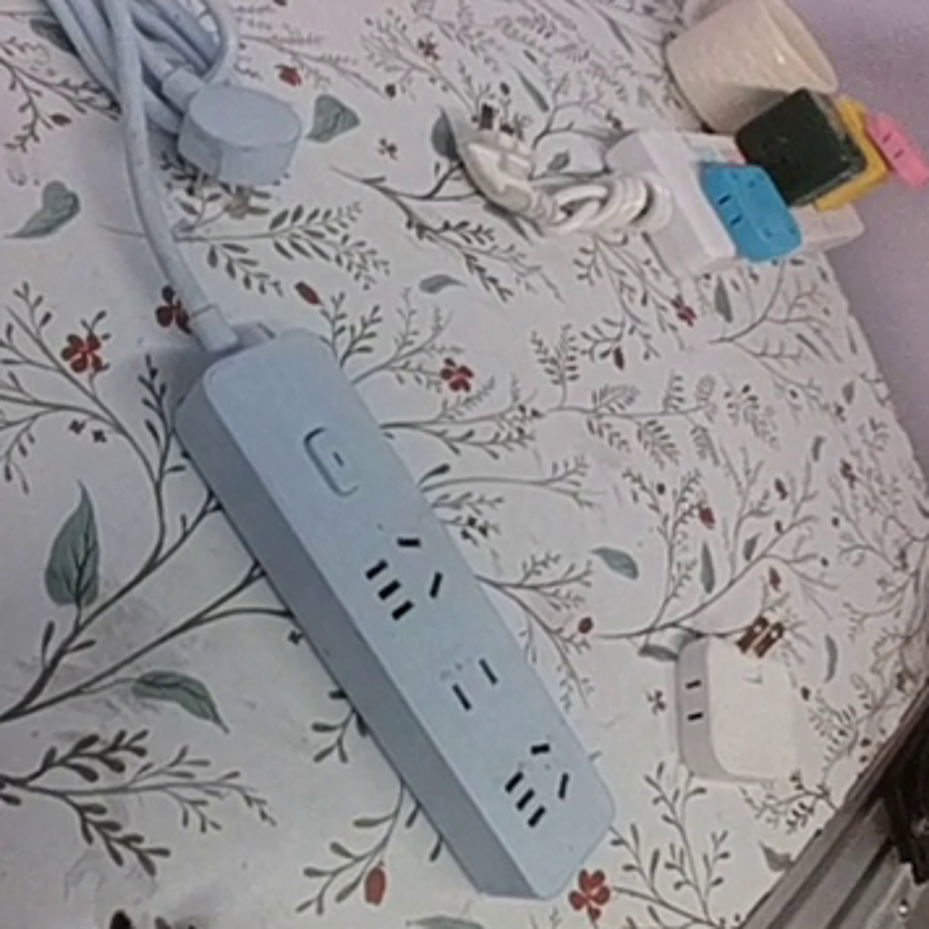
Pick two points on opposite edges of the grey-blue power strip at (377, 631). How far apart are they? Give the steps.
Actual size ≈ 4.7 cm
Opposite edges: (325, 666), (470, 571)
Size in the image = √((470 - 325)² + (666 - 571)²) = 173 px
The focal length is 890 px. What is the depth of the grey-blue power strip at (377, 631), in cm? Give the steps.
Depth = focal length × actual size / size in the image = 890 × 4.7 / 173 = 24.2 cm
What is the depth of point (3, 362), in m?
0.219
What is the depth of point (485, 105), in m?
0.353
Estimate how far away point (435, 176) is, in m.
0.345
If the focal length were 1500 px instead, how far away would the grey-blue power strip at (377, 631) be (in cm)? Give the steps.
Depth = focal length × actual size / size in the image = 1500 × 4.7 / 173 = 40.8 cm
